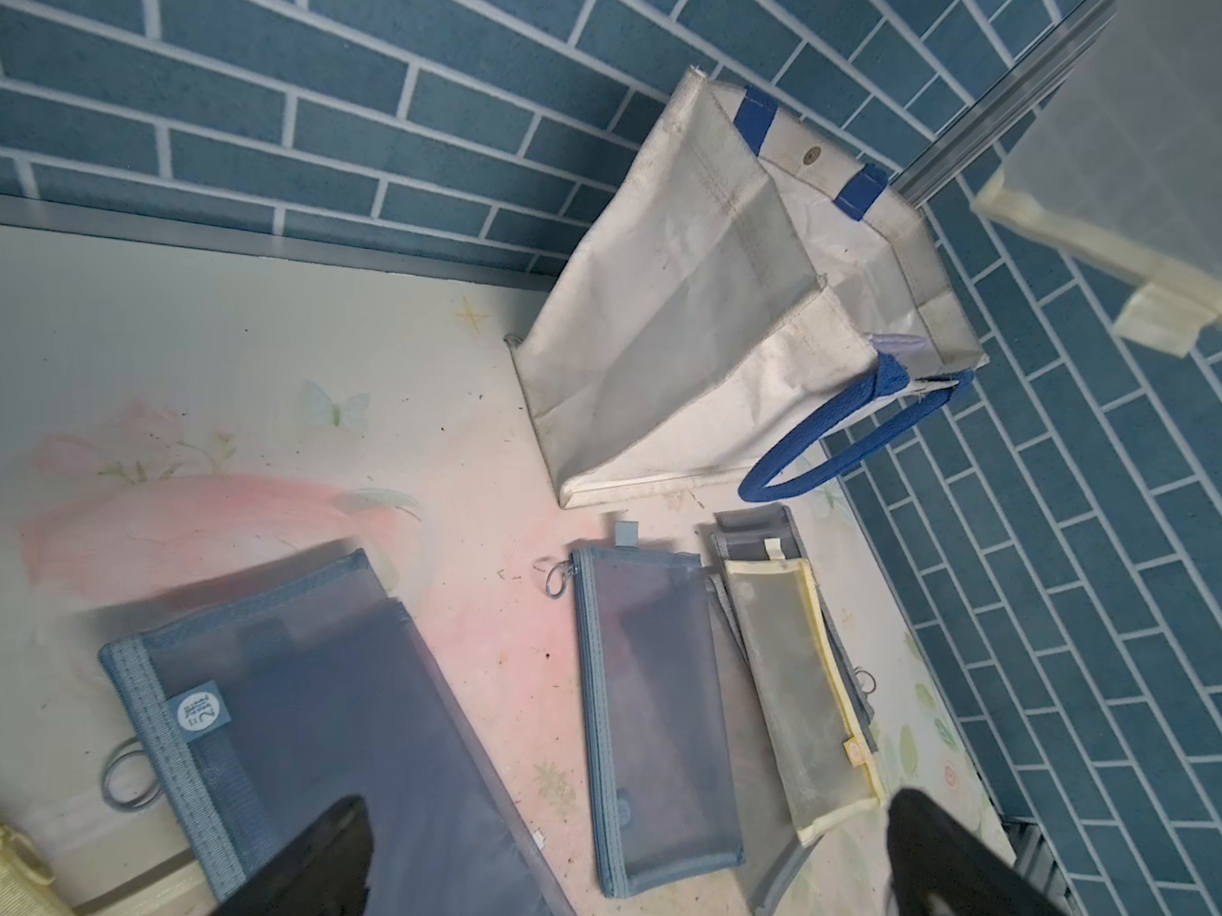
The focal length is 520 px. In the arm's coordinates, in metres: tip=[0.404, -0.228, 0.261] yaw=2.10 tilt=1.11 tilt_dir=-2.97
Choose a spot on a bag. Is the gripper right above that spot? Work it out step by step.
Bag: at (674, 325)
Where the gripper would land: (349, 818)
Error right in the picture ≈ 0.104 m
Error up in the picture ≈ 0.263 m
Picture right, in the arm's axes = (cos(yaw), sin(yaw)) = (cos(2.10), sin(2.10)) = (-0.505, 0.863)
Picture up, in the arm's axes = (-sin(yaw), cos(yaw)) = (-0.863, -0.505)
Move = error right × picture right + error up × picture up = 0.104 × (-0.505, 0.863) + 0.263 × (-0.863, -0.505) = (-0.279, -0.043) m
Goal = tip + move = (0.404, -0.228) + (-0.279, -0.043) = (0.125, -0.271) m
Length of the move = √((-0.279)² + (-0.043)²) = 0.282 m
Lined up (within 0.02 m)? 0.282 ≥ 0.02, so no
